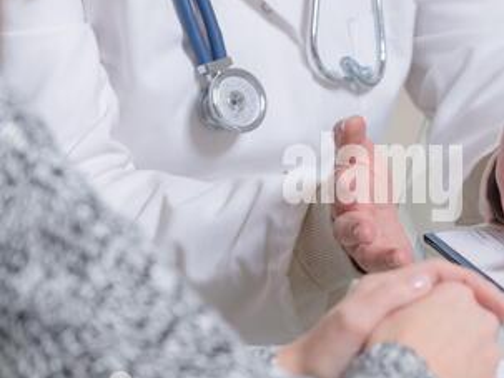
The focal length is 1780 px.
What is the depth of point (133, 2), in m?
1.156
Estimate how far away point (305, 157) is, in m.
1.226
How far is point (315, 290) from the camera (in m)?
1.111
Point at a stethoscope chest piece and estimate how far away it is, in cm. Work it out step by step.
Position in the image: (233, 100)
Edge pixels: (208, 75), (260, 125)
Size in the image = √((260 − 208)² + (125 − 75)²) = 72 px
Physical size ≈ 4.7 cm
Distance from the camera = focal length × physical size ÷ size in the image = 1780 × 4.7 ÷ 72 = 116.2 cm
